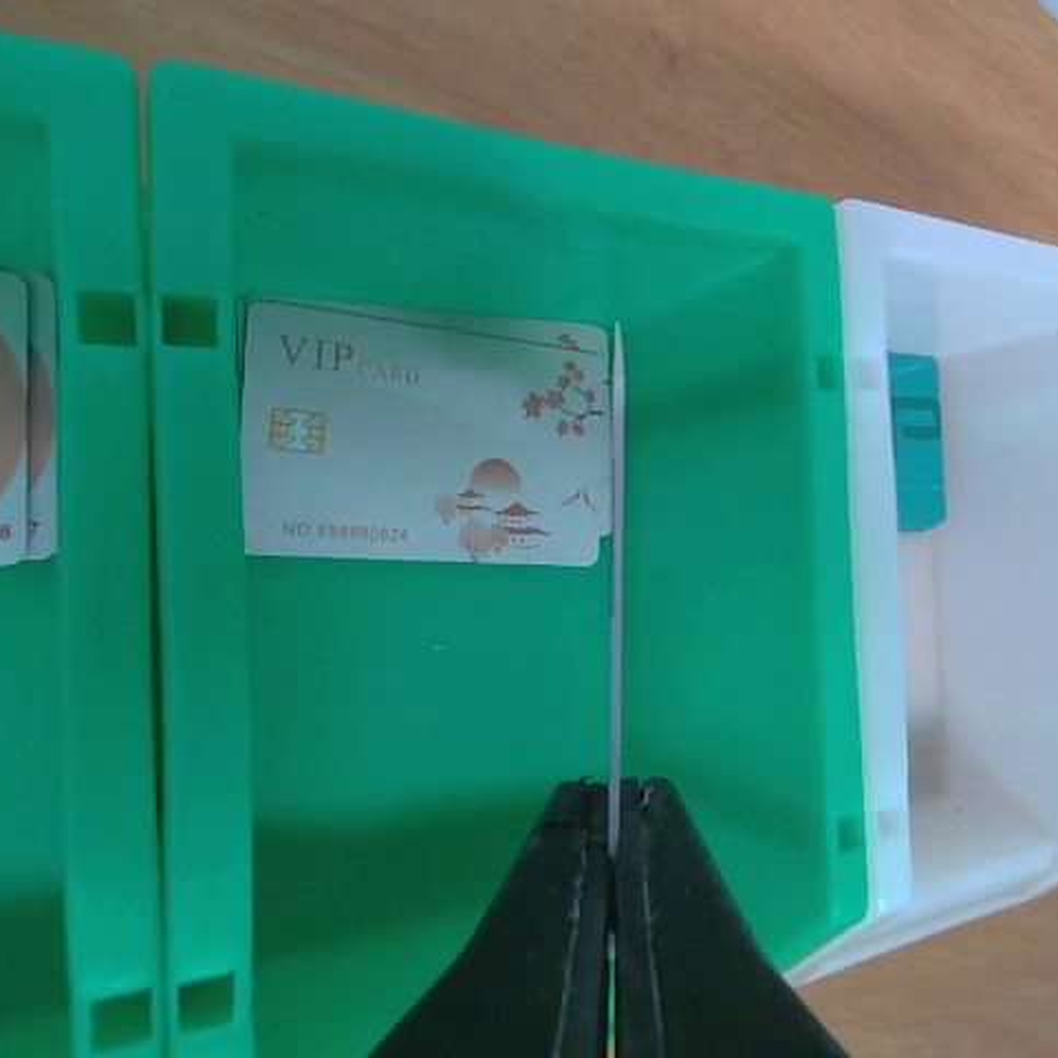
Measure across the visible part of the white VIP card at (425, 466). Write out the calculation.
True span ≈ 5.7 cm
Opposite edges: (422, 558), (431, 313)
Apparent span = √((431 − 422)² + (558 − 313)²) = 245 px
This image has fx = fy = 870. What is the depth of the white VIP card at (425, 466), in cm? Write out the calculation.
Distance from the camera = focal length × true span / apparent span = 870 × 5.7 / 245 = 20.2 cm
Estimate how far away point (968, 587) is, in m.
0.274
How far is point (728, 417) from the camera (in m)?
0.186
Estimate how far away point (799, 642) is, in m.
0.168
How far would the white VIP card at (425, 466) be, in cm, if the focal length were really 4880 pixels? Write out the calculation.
Distance from the camera = focal length × true span / apparent span = 4880 × 5.7 / 245 = 113.5 cm
